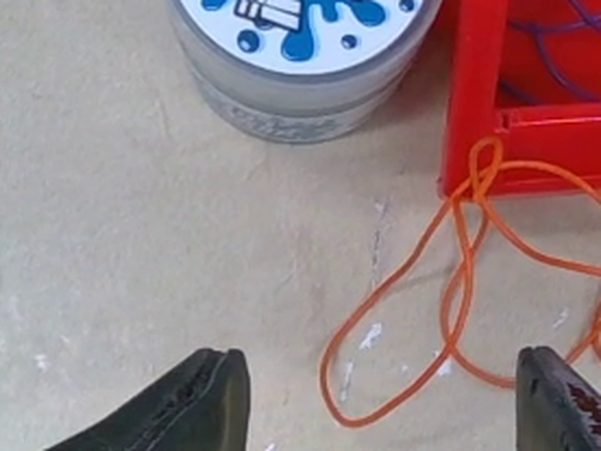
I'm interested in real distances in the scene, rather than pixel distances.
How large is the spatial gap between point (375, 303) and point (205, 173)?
60 mm

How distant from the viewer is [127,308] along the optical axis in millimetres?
265

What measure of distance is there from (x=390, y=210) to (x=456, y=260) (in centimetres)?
2.4

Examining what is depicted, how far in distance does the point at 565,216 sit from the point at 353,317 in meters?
0.069

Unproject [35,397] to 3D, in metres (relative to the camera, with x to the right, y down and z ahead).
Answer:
(-0.070, 0.046, 0.263)

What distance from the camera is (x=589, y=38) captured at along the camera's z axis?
0.270 metres

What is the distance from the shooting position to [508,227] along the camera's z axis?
26.8 centimetres

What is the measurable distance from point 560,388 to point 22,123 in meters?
0.193

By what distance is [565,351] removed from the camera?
0.875 feet

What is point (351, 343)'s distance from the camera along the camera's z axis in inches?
10.46

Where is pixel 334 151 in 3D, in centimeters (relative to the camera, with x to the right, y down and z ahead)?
(1.0, -2.1, 27.0)

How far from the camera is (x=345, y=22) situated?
20.2 cm

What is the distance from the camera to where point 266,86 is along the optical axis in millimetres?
205

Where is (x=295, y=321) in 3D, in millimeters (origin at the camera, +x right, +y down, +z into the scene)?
(-1, 27, 266)

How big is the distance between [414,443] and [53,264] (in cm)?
11.1

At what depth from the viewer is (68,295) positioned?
0.265m

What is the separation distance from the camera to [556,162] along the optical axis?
0.764ft

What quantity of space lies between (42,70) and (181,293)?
2.86 inches
